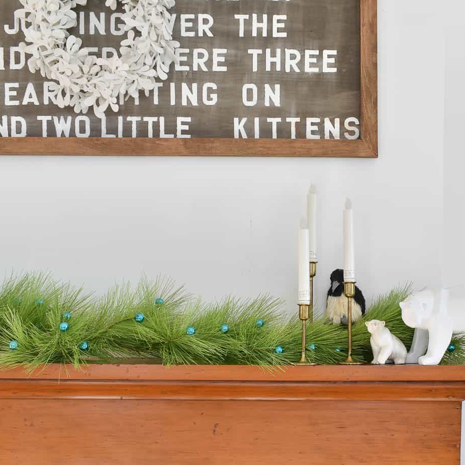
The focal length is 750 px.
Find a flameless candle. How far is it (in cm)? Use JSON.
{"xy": [304, 264], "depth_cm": 171.7}
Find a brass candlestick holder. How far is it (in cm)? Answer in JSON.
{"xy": [350, 308], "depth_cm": 176.8}
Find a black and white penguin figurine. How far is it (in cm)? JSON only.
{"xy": [340, 301], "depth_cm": 188.6}
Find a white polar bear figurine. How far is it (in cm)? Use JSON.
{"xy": [454, 321], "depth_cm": 177.6}
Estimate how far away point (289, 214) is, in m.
2.02
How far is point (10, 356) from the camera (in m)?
1.71
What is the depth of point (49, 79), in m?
2.00
